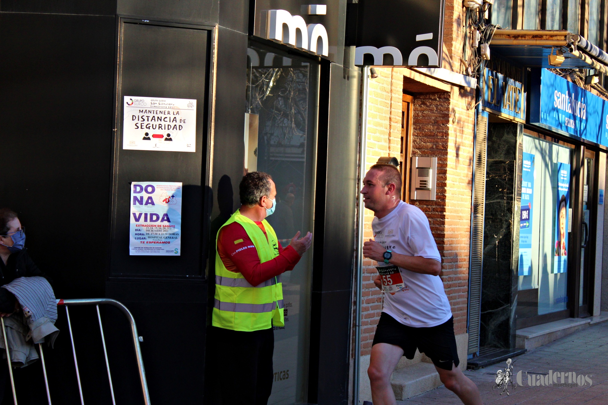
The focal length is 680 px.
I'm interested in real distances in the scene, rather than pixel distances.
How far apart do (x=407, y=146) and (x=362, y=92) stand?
1.90m

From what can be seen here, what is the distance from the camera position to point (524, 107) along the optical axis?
33.0 feet

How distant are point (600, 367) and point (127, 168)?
22.3 feet

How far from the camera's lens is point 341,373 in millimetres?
6430

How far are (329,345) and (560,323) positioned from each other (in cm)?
713

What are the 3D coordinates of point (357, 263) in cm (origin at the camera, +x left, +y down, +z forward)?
(-52, 59, 664)

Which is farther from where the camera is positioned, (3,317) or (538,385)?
(538,385)

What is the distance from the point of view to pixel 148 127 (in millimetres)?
4992

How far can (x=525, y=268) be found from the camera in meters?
10.9

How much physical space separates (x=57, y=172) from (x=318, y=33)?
2563 mm

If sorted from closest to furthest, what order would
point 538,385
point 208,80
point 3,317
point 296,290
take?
1. point 3,317
2. point 208,80
3. point 296,290
4. point 538,385

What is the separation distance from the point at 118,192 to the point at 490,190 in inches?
254

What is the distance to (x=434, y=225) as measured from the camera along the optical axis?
26.8 feet

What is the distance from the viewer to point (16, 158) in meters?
4.92

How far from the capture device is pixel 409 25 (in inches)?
253

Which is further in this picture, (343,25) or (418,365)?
(418,365)

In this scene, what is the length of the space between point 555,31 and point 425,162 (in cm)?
232

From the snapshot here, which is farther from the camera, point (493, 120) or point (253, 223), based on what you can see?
point (493, 120)

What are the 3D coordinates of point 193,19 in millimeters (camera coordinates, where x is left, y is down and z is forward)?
(824, -1357, 5055)

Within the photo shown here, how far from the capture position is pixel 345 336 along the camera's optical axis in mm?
6473

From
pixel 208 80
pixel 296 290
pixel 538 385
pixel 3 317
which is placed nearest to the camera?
pixel 3 317

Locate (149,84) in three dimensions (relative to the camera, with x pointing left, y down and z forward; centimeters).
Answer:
(113, -87, 500)

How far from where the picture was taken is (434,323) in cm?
483
